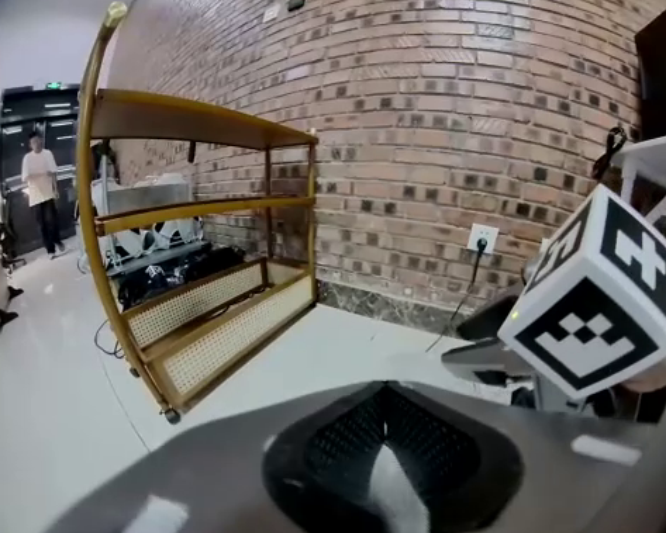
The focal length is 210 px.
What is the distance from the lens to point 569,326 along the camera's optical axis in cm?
5.5

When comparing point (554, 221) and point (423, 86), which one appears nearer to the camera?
point (554, 221)

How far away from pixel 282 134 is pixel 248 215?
0.545 m

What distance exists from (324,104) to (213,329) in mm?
822

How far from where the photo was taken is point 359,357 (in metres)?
0.632

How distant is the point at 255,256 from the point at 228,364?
0.664m

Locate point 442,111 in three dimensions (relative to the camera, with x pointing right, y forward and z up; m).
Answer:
(0.315, 0.523, 0.492)

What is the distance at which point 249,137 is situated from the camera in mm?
616

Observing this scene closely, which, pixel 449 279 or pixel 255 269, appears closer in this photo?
pixel 449 279

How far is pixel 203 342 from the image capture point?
1.564 feet

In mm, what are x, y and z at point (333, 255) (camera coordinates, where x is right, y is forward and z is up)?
(-1, 873, 46)

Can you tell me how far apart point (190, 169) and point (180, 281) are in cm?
75.9

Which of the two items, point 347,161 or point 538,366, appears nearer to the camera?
point 538,366

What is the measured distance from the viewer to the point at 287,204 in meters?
0.676

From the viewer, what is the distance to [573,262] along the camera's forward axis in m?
0.052

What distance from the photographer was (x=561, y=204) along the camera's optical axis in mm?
410

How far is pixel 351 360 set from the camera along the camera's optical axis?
0.621 meters
